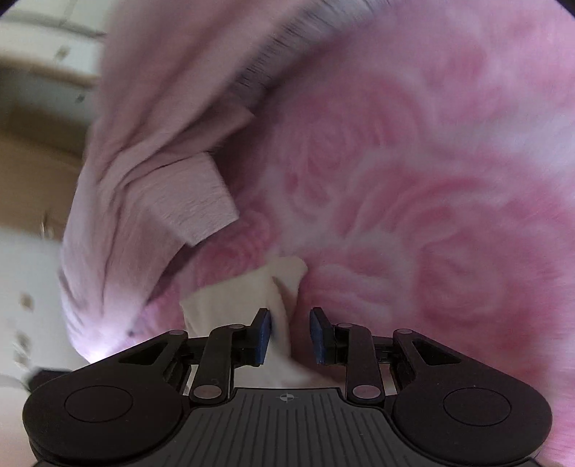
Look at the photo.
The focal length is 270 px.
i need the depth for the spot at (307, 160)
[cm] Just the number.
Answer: 17.4
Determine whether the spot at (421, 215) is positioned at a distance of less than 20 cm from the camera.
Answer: yes
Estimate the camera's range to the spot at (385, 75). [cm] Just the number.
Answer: 13.9
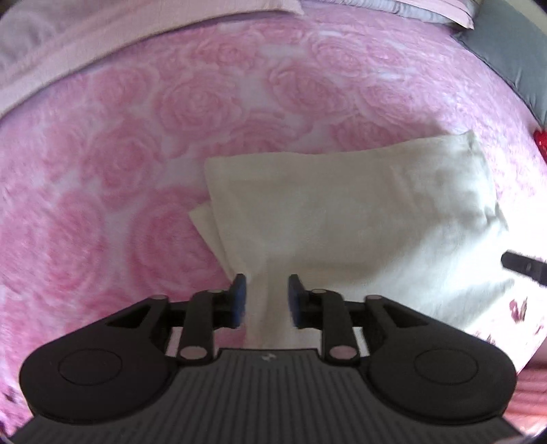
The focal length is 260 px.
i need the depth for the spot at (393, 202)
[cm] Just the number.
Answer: 25.6
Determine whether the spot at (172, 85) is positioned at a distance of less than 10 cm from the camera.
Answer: no
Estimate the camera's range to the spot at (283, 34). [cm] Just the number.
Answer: 37.3
